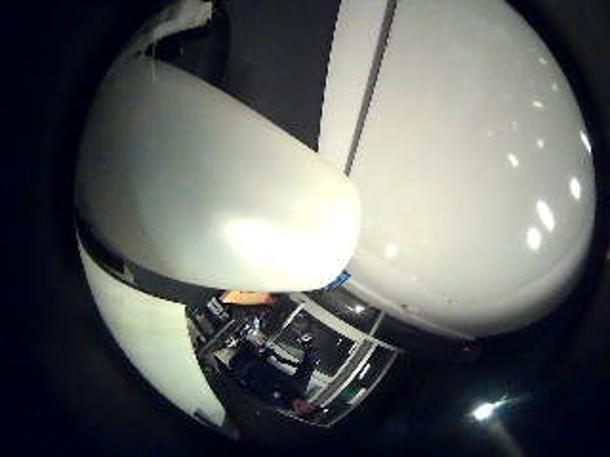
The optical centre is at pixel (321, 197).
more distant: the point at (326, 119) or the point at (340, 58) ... The point at (326, 119)
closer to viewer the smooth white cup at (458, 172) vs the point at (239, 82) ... The point at (239, 82)
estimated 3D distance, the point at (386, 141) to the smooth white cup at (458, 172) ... 233 mm
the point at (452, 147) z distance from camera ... 312 mm
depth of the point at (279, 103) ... 320 mm
